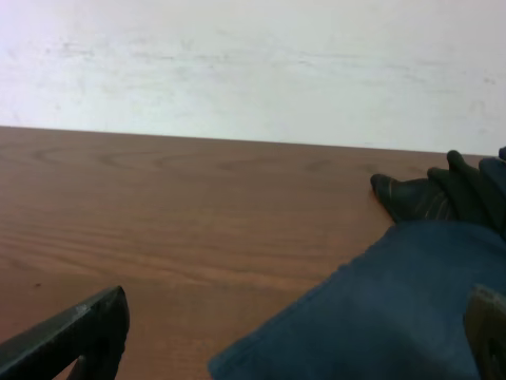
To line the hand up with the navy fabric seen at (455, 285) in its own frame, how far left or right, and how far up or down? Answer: right: 14.2 centimeters / down: 13.1 centimeters
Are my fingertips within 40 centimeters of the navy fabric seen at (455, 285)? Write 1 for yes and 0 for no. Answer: 1
